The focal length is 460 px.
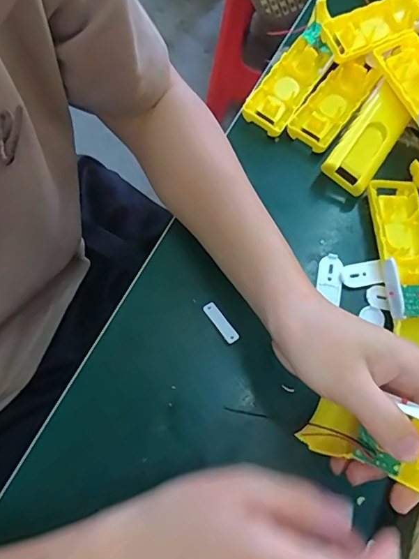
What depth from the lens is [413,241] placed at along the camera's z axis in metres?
0.382

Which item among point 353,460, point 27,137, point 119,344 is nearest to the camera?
point 353,460

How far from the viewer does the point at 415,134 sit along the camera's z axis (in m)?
0.431

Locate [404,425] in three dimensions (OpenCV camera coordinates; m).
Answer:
(0.098, 0.073, 0.230)

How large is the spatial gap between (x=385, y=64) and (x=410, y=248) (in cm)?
17.2

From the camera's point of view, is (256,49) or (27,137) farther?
(256,49)

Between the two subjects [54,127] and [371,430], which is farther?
[54,127]

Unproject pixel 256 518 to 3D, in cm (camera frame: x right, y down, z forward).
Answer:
(2.1, 10.7, 20.9)

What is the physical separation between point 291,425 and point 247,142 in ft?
0.840

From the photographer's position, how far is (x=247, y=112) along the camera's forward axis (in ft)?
1.377

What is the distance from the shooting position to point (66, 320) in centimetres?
46.5

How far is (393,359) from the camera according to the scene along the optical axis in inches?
9.73

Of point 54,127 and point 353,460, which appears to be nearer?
point 353,460

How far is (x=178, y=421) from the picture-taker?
0.346 meters

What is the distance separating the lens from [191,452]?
335 mm

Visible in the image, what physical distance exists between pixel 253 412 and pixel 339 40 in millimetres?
343

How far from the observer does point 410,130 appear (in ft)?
1.419

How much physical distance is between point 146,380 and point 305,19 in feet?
1.251

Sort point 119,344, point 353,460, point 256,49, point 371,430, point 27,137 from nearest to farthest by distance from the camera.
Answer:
point 371,430 → point 353,460 → point 27,137 → point 119,344 → point 256,49

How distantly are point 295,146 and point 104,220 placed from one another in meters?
0.206

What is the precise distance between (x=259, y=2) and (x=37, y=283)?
84.7cm

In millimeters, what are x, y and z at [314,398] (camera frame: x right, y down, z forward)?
(78, 88, 342)

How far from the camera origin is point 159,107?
1.203 ft
